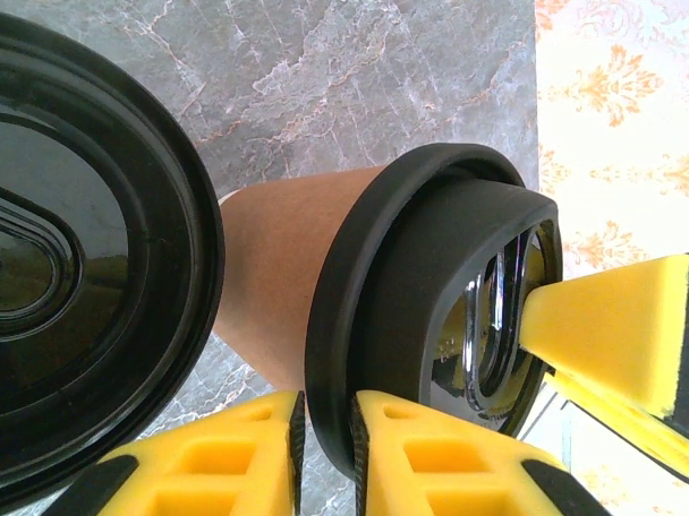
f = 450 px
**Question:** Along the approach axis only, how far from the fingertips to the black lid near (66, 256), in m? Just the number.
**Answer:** 0.019

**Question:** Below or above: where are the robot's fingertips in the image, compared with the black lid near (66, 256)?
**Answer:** below

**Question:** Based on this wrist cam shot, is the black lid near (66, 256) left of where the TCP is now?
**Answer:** yes

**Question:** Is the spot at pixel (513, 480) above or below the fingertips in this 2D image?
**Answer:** below

